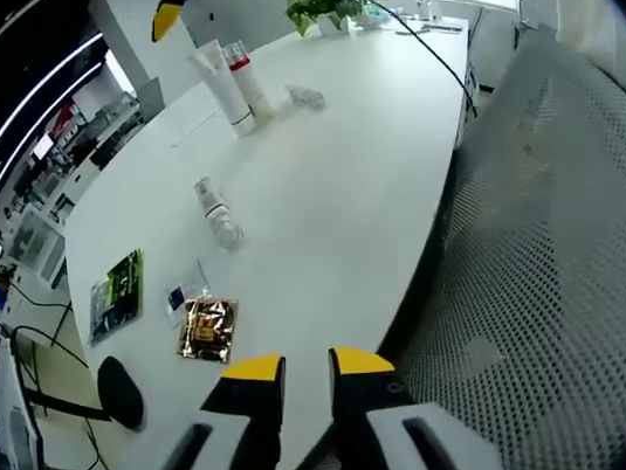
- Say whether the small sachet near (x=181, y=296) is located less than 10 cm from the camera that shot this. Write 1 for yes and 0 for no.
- 0
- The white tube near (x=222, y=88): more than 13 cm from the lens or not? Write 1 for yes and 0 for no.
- 1
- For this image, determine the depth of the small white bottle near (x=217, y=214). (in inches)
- 10.4 in
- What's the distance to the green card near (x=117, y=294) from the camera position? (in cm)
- 27.9 cm
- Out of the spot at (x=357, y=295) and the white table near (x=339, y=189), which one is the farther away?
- the white table near (x=339, y=189)
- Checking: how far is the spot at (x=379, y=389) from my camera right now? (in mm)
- 76 mm
